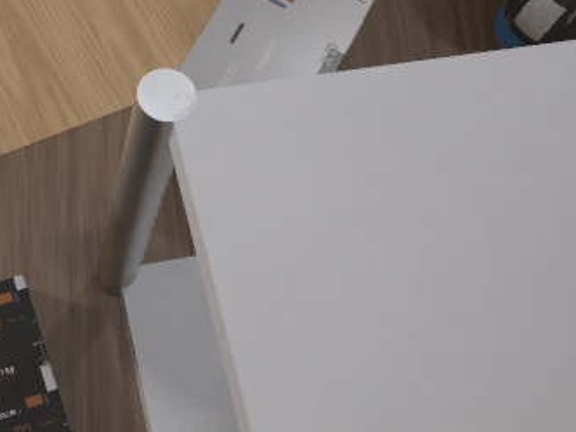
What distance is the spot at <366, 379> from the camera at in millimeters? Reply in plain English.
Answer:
The camera is separated from the spot at <366, 379> by 316 millimeters.
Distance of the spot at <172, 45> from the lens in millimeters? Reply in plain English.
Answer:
The spot at <172, 45> is at a depth of 576 millimeters.
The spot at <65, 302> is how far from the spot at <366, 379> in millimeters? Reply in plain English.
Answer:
From the spot at <366, 379> to the spot at <65, 302> it is 233 millimeters.
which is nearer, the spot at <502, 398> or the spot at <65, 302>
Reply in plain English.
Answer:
Of the spot at <502, 398> and the spot at <65, 302>, nearest the camera position is the spot at <502, 398>.
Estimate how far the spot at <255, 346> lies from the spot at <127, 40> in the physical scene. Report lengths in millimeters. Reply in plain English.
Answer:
Taking depth into account, the spot at <127, 40> and the spot at <255, 346> are 307 millimeters apart.
